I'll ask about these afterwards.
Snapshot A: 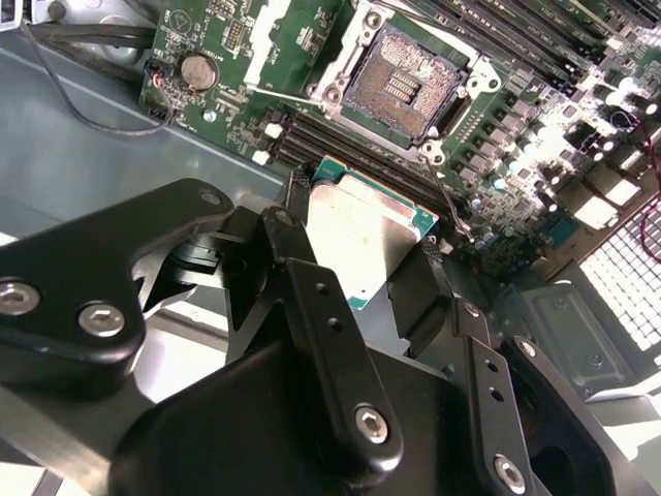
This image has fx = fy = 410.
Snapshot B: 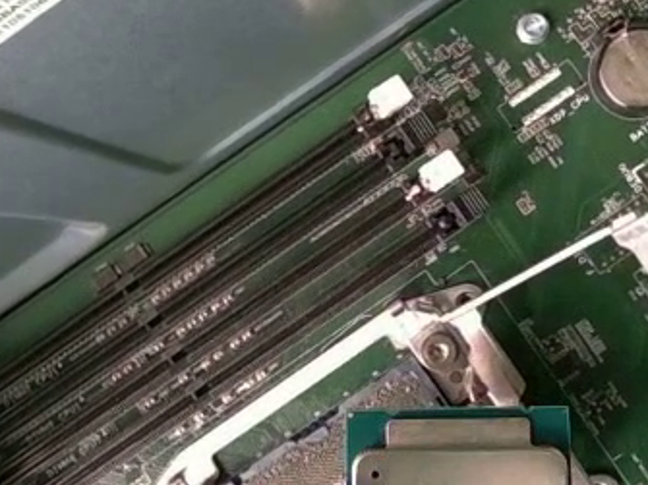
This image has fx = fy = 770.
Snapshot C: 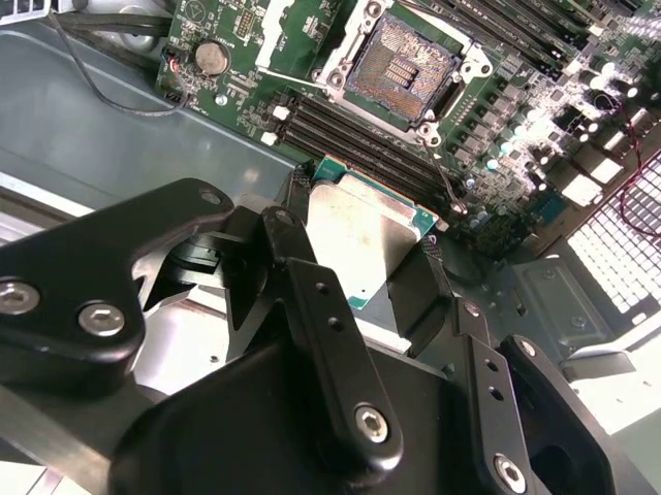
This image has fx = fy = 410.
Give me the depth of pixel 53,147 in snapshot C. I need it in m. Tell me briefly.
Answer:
Around 0.199 m.
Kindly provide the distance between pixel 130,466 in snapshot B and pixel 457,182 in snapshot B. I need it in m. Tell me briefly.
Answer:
0.107 m
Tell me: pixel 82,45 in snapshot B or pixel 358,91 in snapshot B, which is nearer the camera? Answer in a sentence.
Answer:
Pixel 82,45 in snapshot B is the nearer one.
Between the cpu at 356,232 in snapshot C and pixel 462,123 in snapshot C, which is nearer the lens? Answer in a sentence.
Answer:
Pretty sure it's the cpu at 356,232 in snapshot C.
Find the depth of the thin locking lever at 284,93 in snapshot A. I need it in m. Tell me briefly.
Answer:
About 0.254 m from the camera.
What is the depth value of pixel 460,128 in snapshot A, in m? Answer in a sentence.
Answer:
Its depth is about 0.263 m.
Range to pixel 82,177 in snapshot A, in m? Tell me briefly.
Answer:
Somewhere near 0.198 m.
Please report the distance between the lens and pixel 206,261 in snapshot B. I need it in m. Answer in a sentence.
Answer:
The camera is 0.194 m from pixel 206,261 in snapshot B.
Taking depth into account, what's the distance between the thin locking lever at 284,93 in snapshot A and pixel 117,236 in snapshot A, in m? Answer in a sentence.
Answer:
My estimate is 0.198 m.
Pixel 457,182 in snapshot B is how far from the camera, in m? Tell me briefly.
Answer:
0.183 m from the camera.
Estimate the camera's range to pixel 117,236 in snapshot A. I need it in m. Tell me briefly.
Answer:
Estimated at 0.080 m.
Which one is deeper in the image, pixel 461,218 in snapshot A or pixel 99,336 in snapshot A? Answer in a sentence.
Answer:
That's pixel 461,218 in snapshot A.
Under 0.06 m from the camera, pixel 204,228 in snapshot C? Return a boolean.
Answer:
false
